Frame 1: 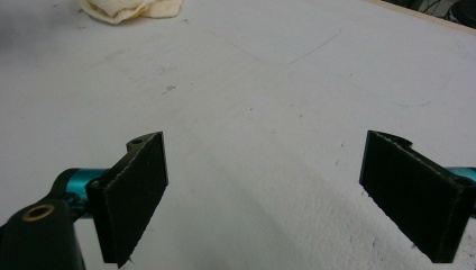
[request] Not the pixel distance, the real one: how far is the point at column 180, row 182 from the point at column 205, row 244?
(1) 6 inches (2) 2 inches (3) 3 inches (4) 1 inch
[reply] 2
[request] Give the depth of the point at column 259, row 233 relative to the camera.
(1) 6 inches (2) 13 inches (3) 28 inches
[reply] 1
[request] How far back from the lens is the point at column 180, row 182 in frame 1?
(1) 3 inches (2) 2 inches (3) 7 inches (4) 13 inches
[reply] 3
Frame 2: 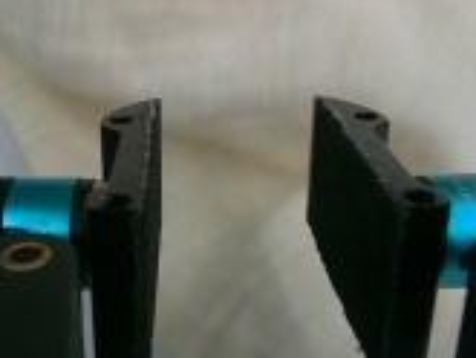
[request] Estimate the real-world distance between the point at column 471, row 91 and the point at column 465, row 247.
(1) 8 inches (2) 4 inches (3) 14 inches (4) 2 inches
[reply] 2
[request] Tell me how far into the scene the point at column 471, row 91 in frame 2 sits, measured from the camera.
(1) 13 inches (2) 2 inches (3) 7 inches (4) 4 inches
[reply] 3
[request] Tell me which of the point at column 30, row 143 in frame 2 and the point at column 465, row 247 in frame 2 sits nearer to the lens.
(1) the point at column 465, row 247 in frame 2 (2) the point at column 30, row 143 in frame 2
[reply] 1
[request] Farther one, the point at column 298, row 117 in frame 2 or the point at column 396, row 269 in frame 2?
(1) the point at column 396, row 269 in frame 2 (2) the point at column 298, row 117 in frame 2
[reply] 2
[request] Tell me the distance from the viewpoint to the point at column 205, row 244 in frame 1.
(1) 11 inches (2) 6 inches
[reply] 2
